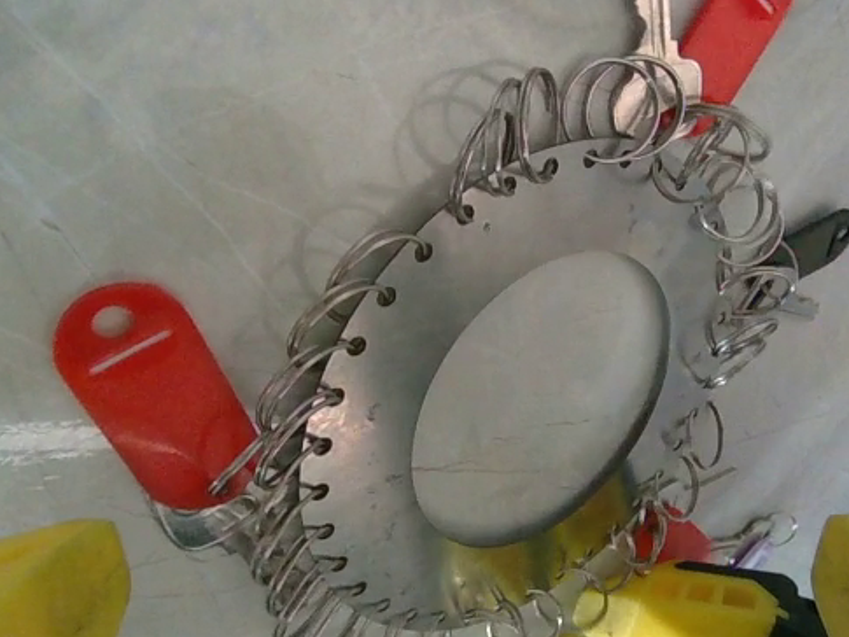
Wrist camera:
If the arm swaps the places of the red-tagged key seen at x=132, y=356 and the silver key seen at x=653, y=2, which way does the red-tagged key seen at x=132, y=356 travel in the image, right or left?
right
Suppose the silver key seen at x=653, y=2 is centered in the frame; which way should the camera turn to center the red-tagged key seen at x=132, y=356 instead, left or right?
left
